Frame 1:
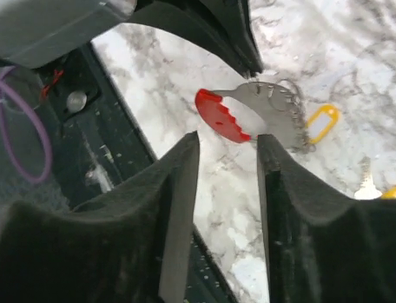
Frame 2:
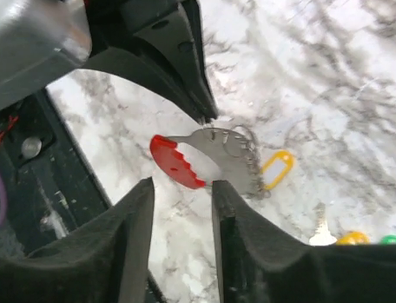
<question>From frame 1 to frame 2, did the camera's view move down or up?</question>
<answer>up</answer>
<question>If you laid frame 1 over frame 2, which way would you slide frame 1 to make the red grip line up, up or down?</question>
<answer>down</answer>
